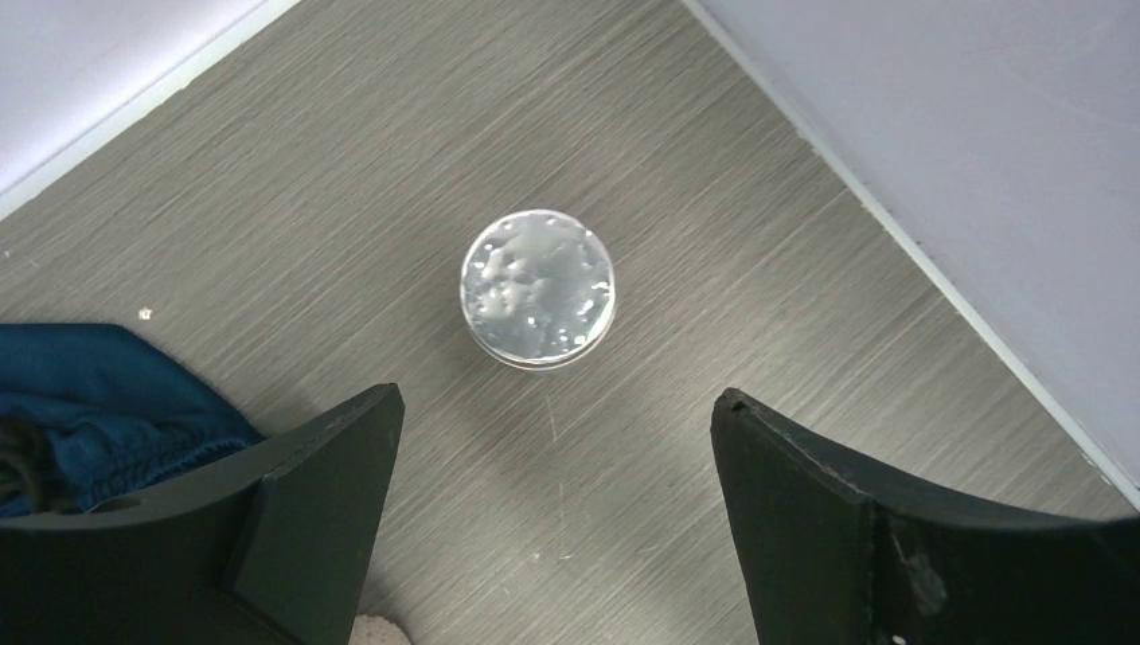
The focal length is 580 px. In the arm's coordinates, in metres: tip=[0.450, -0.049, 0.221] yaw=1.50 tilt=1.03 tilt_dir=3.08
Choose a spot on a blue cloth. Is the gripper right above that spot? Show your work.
Blue cloth: pixel (136, 422)
Where the gripper would land: (563, 412)
Error right in the image ≈ -0.233 m
Error up in the image ≈ -0.006 m
Image right, in the arm's axes = (cos(yaw), sin(yaw)) = (cos(1.50), sin(1.50)) = (0.071, 0.997)
Image up, in the arm's axes = (-sin(yaw), cos(yaw)) = (-0.997, 0.071)
Move = error right * image right + error up * image up = -0.233 * (0.071, 0.997) + (-0.006) * (-0.997, 0.071) = (-0.011, -0.233) m
Goal = tip + move = (0.450, -0.049) + (-0.011, -0.233) = (0.439, -0.282) m
Length of the move = sqrt((-0.011)^2 + (-0.233)^2) = 0.233 m
Lined up (within 0.02 m)? 0.233 >= 0.02, so no
